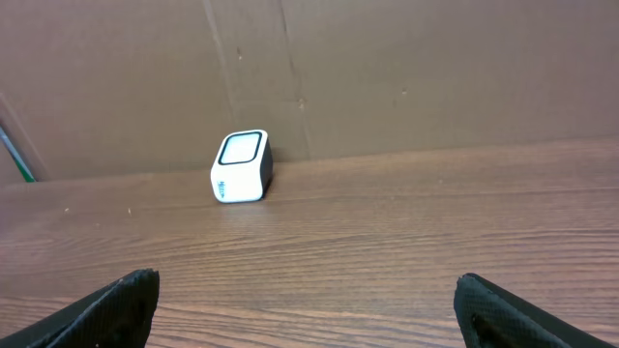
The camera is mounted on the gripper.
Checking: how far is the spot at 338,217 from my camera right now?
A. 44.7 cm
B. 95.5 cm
A. 44.7 cm
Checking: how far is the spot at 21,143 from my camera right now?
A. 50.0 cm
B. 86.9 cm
B. 86.9 cm
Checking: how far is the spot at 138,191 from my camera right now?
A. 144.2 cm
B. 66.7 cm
B. 66.7 cm
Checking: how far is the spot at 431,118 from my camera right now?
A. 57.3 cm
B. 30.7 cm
A. 57.3 cm
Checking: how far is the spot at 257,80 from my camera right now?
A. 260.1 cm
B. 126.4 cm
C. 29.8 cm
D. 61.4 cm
D. 61.4 cm
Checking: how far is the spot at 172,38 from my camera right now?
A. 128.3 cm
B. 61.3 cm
B. 61.3 cm
